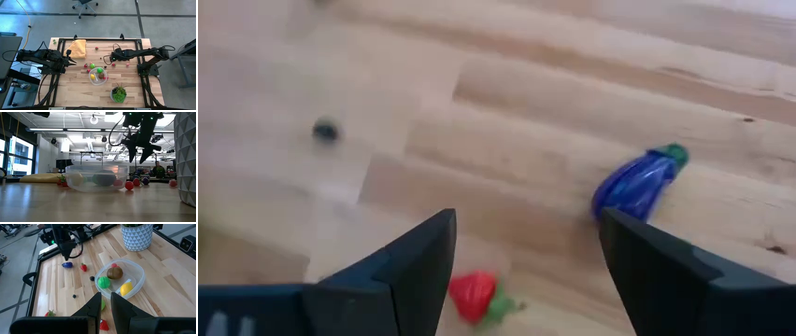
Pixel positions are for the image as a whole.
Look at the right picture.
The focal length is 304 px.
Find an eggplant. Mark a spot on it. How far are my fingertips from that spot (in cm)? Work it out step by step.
Where the fingertips would meet: at (531, 220), depth ≈ 10.9 cm
Eggplant: at (634, 183), depth ≈ 18.4 cm
Ahead = object depth - fingertip depth = 18.4 - 10.9 = 7.5 cm
Right of the fingertips ≈ 7.0 cm
Down from the fingertips ≈ -1.0 cm
Total distance = sqrt(ahead^2 + right^2 + down^2) = sqrt(7.5^2 + 7.0^2 + (-1.0)^2) = 10.3 cm
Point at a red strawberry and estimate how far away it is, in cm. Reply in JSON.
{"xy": [476, 298], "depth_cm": 17.8}
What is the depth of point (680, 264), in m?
0.07
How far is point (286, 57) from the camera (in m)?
0.24
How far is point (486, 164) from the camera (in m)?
0.22
